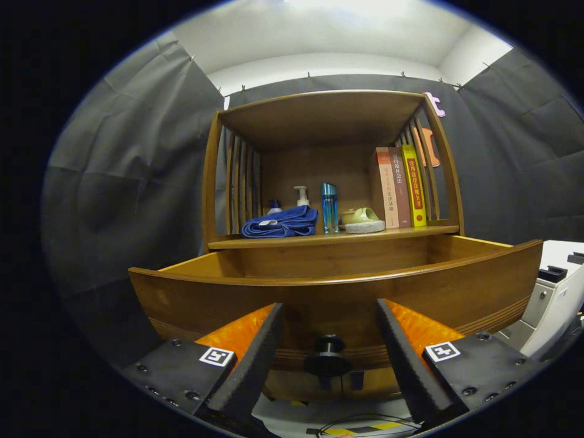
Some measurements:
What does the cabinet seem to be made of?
Brown wood

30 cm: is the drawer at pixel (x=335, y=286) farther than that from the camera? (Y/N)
N

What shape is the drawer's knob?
Round

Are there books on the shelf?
Yes, there are books standing on the right side of the shelf.

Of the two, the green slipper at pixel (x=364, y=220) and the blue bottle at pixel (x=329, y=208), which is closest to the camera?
The green slipper is the nearer one.

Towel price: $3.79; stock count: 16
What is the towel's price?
The towel's price is $3.79.

